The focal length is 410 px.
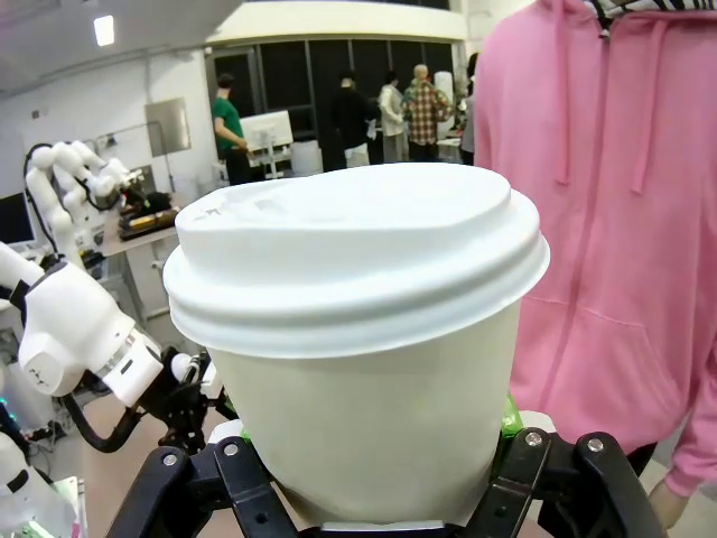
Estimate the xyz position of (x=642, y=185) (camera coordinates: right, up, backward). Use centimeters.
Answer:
(24.6, 8.0, -28.6)

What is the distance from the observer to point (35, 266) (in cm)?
46.5

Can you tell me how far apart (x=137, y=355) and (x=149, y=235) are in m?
1.627

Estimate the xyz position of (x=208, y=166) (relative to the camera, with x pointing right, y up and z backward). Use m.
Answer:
(-2.335, 1.745, -5.944)

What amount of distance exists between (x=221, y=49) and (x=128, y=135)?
1929 mm

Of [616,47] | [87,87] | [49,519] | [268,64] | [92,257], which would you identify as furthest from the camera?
[268,64]

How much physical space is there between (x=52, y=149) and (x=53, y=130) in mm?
4434

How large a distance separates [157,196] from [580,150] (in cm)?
230.8

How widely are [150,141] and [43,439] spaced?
16.122ft

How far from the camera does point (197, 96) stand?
5.510 metres

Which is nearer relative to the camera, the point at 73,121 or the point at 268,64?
the point at 73,121

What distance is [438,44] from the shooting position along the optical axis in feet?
22.545

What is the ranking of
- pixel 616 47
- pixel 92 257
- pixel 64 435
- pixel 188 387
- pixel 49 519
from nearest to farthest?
pixel 616 47
pixel 188 387
pixel 49 519
pixel 64 435
pixel 92 257

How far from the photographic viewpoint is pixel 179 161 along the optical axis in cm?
566.0

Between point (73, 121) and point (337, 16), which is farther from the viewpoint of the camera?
point (337, 16)

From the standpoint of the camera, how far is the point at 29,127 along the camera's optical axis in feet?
13.828

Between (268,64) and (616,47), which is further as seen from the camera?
(268,64)

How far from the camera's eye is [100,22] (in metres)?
2.796

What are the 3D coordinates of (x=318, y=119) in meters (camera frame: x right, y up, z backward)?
(-0.654, 2.625, -6.400)

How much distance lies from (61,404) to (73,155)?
1.331 meters

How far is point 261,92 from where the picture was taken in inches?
233.66

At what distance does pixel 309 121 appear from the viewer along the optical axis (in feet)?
20.904

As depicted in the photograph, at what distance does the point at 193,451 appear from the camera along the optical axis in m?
0.462
